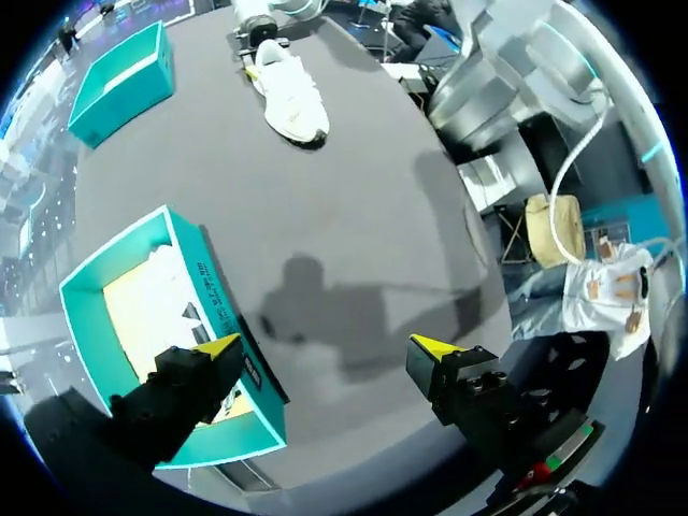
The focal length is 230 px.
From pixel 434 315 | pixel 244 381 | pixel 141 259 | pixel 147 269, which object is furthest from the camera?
pixel 434 315

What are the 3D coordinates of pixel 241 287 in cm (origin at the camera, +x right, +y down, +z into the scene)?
(-16.7, 5.3, 37.5)

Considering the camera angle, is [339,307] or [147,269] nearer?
[147,269]

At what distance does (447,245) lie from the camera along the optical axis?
0.479 meters

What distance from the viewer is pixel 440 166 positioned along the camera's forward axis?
1.640ft

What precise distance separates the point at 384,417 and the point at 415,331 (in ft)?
0.699

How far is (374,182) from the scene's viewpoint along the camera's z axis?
17.80 inches

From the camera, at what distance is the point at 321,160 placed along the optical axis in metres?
0.432

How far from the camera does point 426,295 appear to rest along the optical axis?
1.489ft

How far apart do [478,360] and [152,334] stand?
0.492m

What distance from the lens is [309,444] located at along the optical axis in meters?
0.366

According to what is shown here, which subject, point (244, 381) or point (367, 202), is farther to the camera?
point (367, 202)

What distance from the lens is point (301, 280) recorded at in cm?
40.0

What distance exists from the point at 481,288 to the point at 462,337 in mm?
132

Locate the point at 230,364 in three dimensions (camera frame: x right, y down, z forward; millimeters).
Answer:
(-50, 51, 91)

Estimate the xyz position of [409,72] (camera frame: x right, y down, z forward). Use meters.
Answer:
(0.361, -0.918, 0.810)

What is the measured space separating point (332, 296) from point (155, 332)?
0.362 metres

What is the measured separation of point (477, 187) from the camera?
807 millimetres

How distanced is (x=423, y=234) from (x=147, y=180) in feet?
2.017

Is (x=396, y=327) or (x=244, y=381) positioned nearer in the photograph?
(x=244, y=381)

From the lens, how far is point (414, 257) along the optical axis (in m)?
0.455

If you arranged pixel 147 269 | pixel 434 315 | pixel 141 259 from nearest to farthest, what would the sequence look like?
1. pixel 147 269
2. pixel 141 259
3. pixel 434 315

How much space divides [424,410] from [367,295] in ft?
1.111
